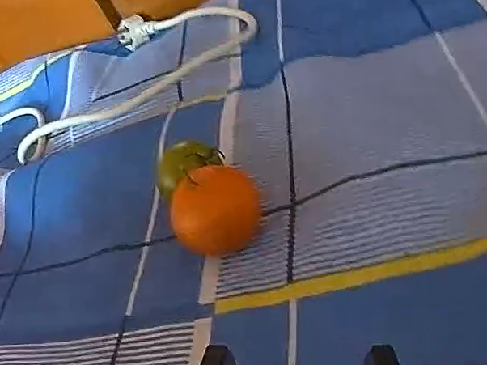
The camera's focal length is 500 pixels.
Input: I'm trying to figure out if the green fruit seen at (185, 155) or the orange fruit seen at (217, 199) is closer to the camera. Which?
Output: the orange fruit
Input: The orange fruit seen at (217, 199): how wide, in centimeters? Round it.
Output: 4 centimeters
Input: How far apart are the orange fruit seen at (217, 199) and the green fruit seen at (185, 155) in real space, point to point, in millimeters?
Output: 43 millimeters
